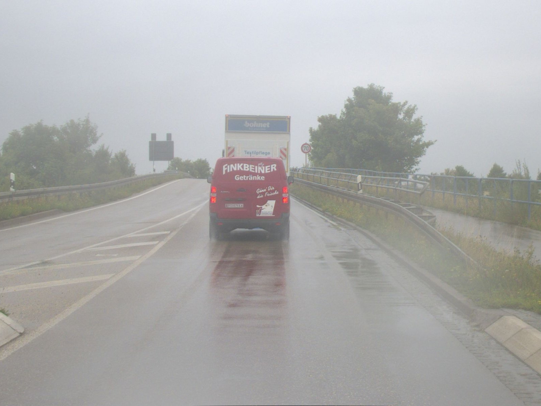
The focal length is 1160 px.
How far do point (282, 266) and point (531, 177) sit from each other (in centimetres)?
904

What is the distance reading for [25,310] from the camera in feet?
45.0

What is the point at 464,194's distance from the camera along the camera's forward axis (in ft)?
132

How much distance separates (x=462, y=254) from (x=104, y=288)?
6.32m

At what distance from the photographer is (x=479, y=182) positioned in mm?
38025

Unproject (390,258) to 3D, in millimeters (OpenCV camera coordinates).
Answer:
(2322, 1082, 22494)

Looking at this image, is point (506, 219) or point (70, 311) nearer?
point (70, 311)

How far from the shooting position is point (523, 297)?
43.7 ft

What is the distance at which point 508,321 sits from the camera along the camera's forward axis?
38.4ft

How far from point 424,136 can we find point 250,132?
106ft

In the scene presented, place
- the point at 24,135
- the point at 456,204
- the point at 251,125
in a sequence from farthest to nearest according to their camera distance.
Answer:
the point at 24,135
the point at 251,125
the point at 456,204

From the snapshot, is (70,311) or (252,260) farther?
(252,260)

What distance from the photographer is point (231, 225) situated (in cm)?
2547

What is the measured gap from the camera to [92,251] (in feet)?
77.5

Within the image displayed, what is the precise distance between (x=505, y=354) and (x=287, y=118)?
34547 millimetres

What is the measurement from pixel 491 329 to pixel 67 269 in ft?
30.4

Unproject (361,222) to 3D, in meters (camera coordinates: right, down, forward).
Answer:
(2.67, 0.57, 33.75)

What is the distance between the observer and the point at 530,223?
1211 inches

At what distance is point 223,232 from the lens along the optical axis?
1008 inches

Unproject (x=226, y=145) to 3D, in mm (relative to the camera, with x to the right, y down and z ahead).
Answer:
(-1702, -2197, 44753)

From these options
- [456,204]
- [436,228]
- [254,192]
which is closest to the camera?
[436,228]

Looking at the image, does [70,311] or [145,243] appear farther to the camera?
[145,243]

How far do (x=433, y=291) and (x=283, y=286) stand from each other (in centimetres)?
970
